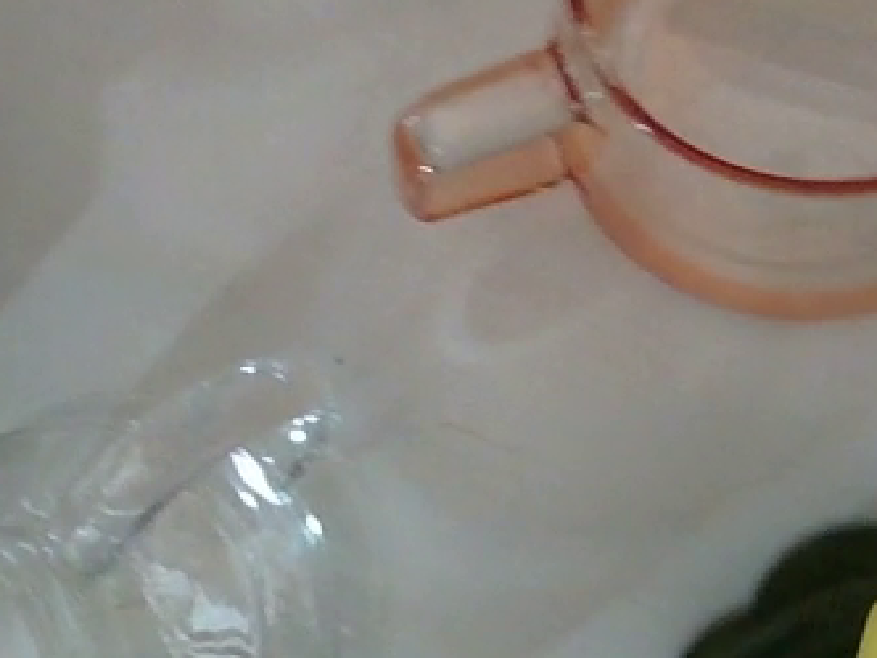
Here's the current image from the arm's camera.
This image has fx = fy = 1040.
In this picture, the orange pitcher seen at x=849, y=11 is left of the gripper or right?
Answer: right
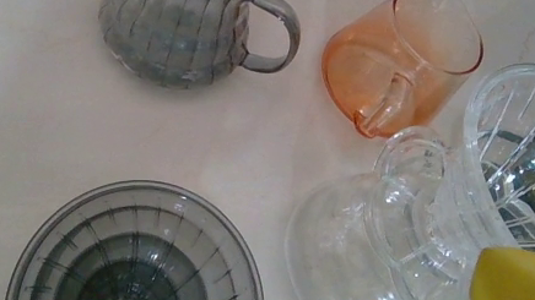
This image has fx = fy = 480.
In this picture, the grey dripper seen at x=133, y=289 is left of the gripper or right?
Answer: left
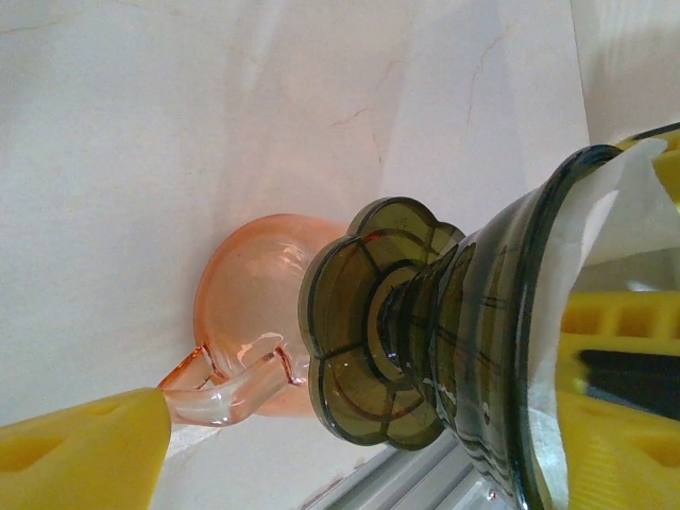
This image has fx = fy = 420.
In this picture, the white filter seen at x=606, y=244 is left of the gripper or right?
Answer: right
